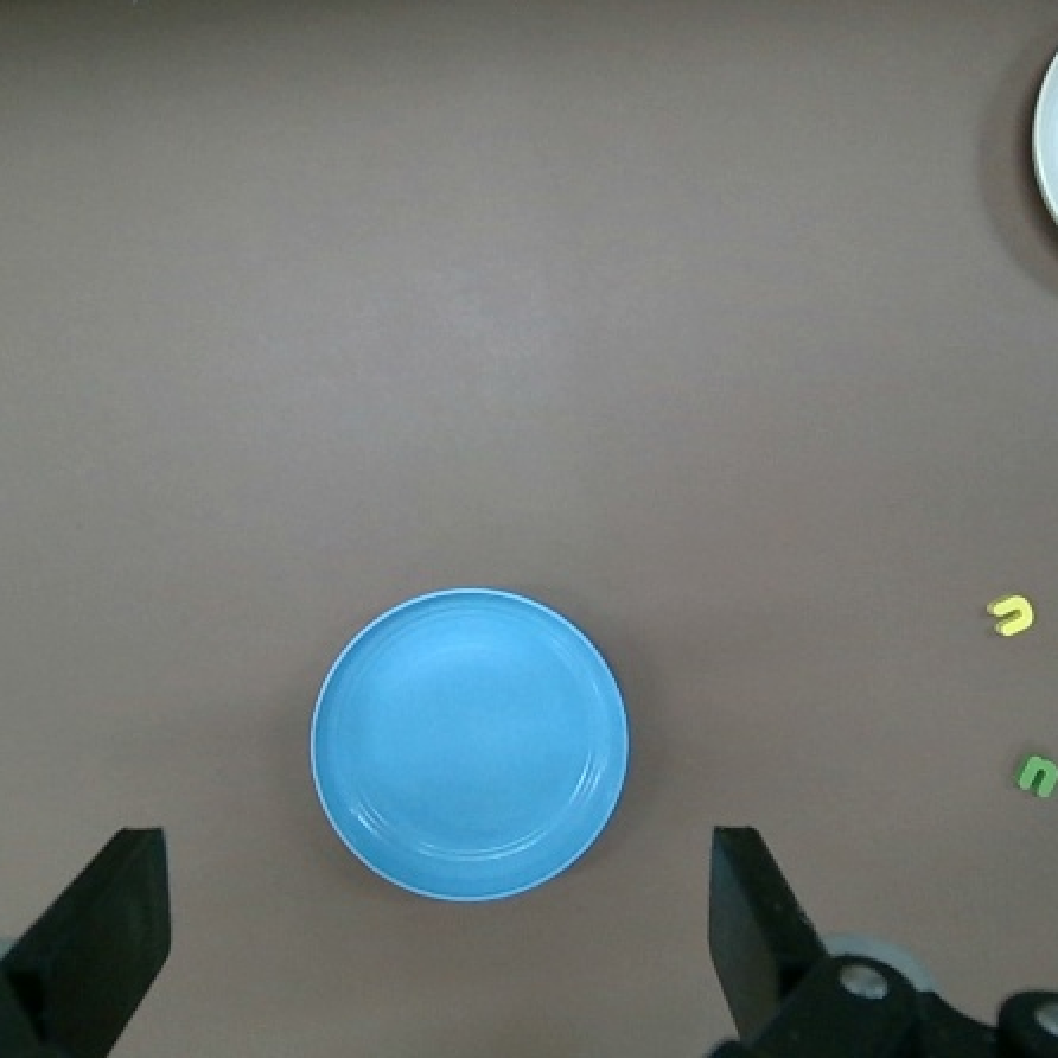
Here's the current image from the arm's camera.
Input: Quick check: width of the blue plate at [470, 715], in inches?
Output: Best guess: 7.8 inches.
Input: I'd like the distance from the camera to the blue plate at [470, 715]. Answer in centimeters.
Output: About 59.1 centimeters from the camera.
